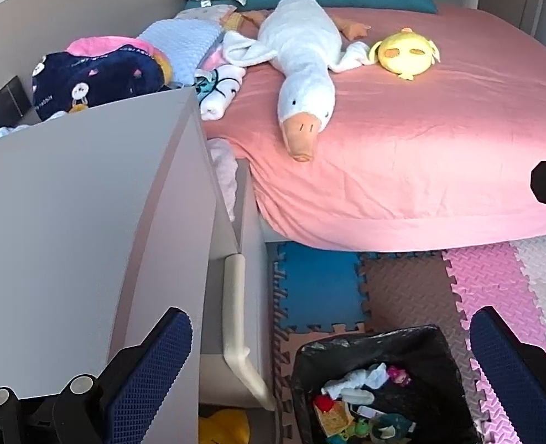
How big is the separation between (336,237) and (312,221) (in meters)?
0.10

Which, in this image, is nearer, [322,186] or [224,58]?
[322,186]

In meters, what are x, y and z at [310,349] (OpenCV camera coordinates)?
(0.073, 0.266, 0.678)

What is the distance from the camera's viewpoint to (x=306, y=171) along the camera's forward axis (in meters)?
0.80

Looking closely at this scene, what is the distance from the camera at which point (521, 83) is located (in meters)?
0.88

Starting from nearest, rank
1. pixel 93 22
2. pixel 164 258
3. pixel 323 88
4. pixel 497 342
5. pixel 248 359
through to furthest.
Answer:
1. pixel 497 342
2. pixel 164 258
3. pixel 248 359
4. pixel 323 88
5. pixel 93 22

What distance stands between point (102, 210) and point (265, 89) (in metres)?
0.73

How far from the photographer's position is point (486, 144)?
72.9 centimetres

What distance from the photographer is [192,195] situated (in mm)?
374

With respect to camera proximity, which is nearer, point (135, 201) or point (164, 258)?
point (135, 201)

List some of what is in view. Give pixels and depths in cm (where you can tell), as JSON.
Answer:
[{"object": "cabinet", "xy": [38, 259]}, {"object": "bed", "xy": [442, 148], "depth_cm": 74.4}, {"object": "goose plush", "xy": [303, 60], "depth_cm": 83.5}, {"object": "chick plush", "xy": [406, 54], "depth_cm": 89.1}]

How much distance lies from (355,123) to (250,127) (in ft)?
0.81

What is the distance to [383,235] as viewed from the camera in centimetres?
94.5

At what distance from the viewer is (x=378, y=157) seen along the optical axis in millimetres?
767

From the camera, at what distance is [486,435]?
2.018ft

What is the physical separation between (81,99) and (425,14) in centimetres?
170.6

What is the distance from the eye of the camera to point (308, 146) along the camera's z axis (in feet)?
2.33

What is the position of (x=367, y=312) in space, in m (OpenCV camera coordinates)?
(0.267, 0.262, 0.934)
